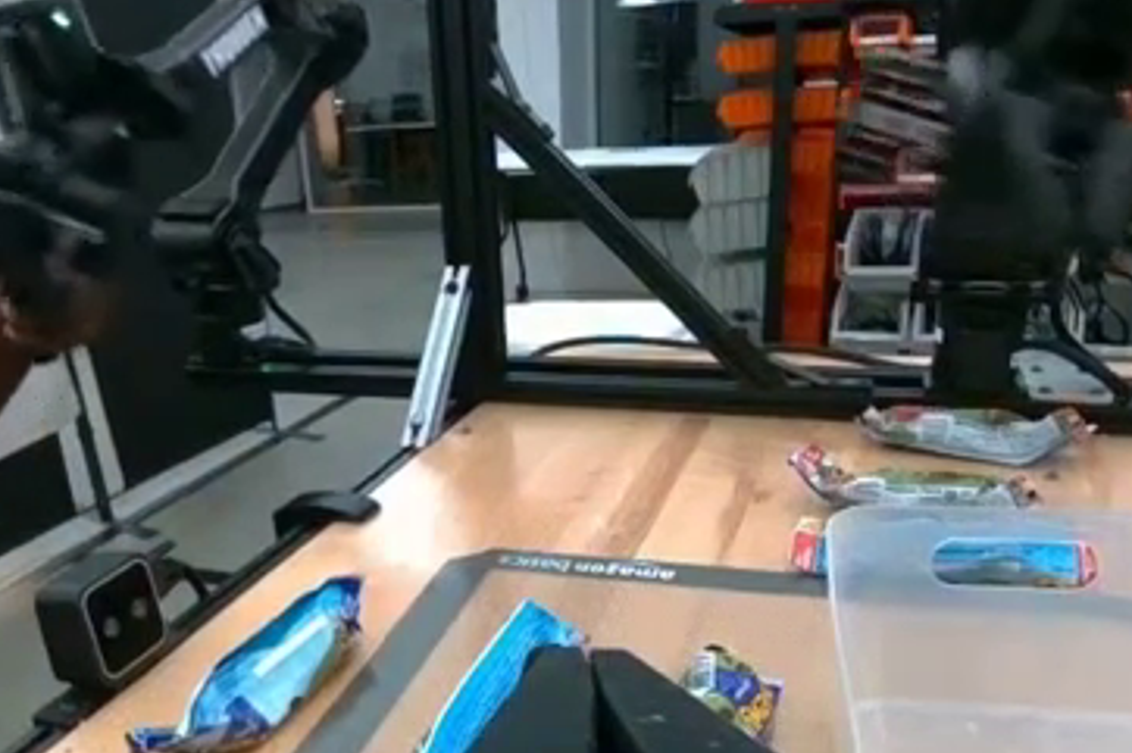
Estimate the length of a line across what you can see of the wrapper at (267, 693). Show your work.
Physical span ≈ 3.7 cm
Opposite edges: (232, 650), (287, 719)
Apparent span = √((287 - 232)² + (719 - 650)²) = 88 px
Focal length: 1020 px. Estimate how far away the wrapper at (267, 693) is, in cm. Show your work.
Distance = focal length × physical span / apparent span = 1020 × 3.7 / 88 = 42.9 cm
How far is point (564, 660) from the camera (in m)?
0.100
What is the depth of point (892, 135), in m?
0.480
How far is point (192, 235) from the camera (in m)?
0.830
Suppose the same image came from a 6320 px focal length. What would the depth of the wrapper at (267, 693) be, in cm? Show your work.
Distance = focal length × physical span / apparent span = 6320 × 3.7 / 88 = 265.7 cm
